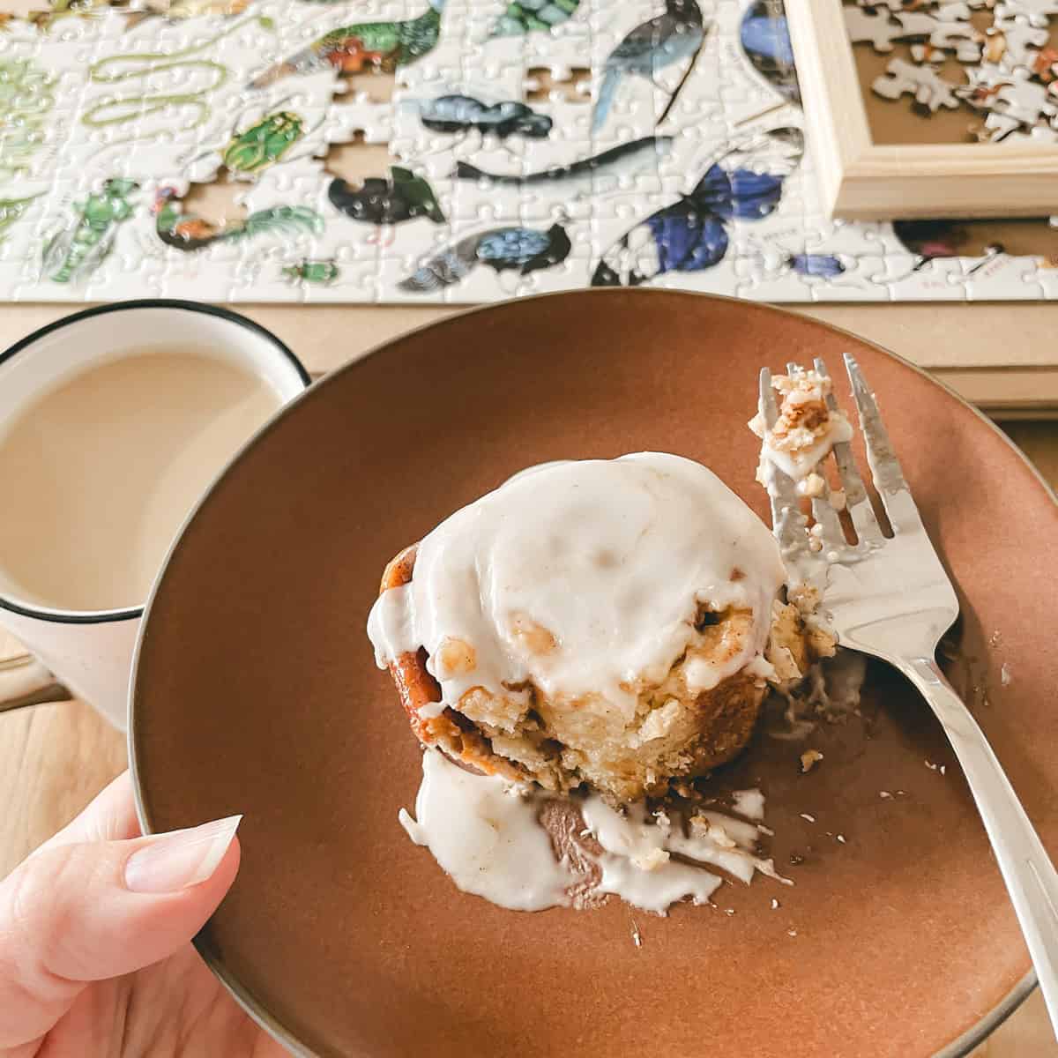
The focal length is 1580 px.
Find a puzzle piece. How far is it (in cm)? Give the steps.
Position in the image: (916, 85)
Edge pixels: (876, 78), (957, 99)
Span in pixels = √((957 − 876)² + (99 − 78)²) = 84 px
True span ≈ 2.4 cm
Distance = focal length × true span / span in pixels = 1580 × 2.4 / 84 = 45.1 cm
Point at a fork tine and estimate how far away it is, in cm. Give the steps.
Position in the image: (781, 486)
Edge pixels: (762, 367), (793, 557)
Span in pixels = √((793 − 762)² + (557 − 367)²) = 193 px
True span ≈ 4.0 cm
Distance = focal length × true span / span in pixels = 1580 × 4.0 / 193 = 32.7 cm
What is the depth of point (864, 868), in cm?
29.7
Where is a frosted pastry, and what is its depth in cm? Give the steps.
Position in the image: (591, 628)
Edge pixels: (377, 656), (784, 608)
Span in pixels = √((784 − 377)² + (656 − 608)²) = 410 px
True span ≈ 7.7 cm
Distance = focal length × true span / span in pixels = 1580 × 7.7 / 410 = 29.7 cm
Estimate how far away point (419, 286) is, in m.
0.426
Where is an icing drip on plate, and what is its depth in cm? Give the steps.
Position in the image: (599, 860)
Edge pixels: (400, 819), (790, 882)
Span in pixels = √((790 − 400)² + (882 − 819)²) = 395 px
True span ≈ 7.7 cm
Distance = focal length × true span / span in pixels = 1580 × 7.7 / 395 = 30.8 cm
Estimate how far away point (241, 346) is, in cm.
37.0
